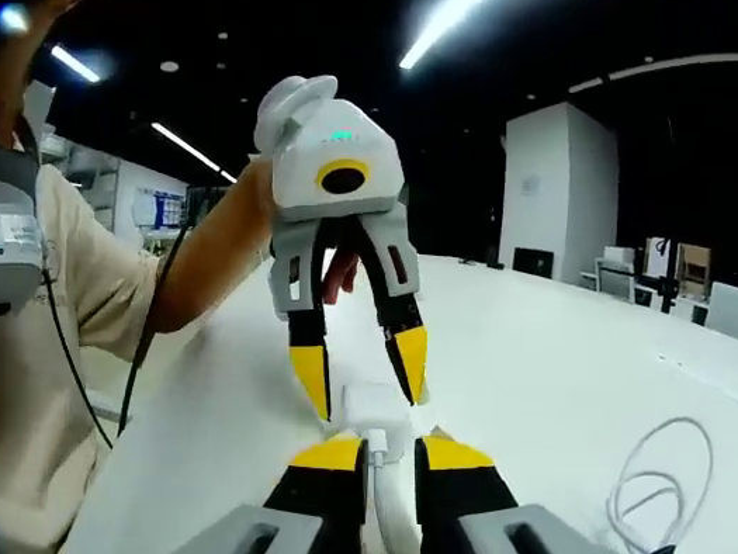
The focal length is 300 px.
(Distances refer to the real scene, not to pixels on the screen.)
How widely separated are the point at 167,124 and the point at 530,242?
530.6 centimetres

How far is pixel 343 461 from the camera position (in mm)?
81

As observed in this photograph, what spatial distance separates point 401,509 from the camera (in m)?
0.105

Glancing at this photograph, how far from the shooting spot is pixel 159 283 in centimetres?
27.0

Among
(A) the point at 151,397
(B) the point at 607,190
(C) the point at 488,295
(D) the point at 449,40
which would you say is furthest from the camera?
(B) the point at 607,190

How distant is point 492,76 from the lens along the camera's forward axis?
2.312 meters

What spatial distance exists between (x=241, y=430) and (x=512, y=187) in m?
3.328

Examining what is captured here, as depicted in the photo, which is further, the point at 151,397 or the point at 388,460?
the point at 151,397

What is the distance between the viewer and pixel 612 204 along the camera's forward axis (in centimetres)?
237.3

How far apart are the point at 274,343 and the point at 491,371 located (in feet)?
0.728

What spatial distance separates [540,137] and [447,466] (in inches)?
128.99

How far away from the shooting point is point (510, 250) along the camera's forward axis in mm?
2903

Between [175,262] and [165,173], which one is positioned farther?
[165,173]

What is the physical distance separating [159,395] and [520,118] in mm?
3577

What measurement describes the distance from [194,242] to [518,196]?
3191 millimetres

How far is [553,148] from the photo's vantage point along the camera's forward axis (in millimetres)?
2309

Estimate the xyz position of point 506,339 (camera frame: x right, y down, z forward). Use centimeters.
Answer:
(18.1, 8.2, 35.8)

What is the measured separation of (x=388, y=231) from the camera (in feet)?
0.614

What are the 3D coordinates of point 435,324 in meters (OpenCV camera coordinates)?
(0.094, 0.067, 0.413)

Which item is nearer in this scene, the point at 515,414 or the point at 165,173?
the point at 515,414

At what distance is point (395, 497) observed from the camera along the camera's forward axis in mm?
113

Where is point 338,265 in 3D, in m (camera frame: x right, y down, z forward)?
(-0.022, -0.009, 0.213)

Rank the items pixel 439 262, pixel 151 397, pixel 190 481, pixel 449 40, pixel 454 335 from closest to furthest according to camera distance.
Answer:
pixel 190 481 < pixel 151 397 < pixel 454 335 < pixel 439 262 < pixel 449 40
